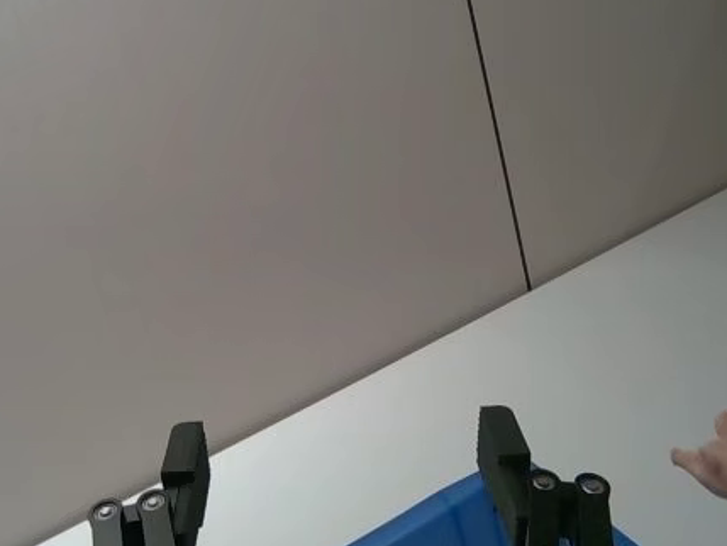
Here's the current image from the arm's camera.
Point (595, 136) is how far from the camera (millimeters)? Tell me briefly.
681 millimetres from the camera.
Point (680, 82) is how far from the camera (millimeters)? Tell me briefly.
710 millimetres from the camera.
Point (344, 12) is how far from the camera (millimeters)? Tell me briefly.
527 millimetres from the camera.
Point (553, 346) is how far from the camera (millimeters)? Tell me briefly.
589 millimetres from the camera.
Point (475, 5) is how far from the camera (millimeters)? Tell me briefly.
581 millimetres from the camera.
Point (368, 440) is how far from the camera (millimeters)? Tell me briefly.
540 millimetres from the camera.
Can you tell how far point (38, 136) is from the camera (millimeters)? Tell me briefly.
Roughly 442 millimetres from the viewpoint.
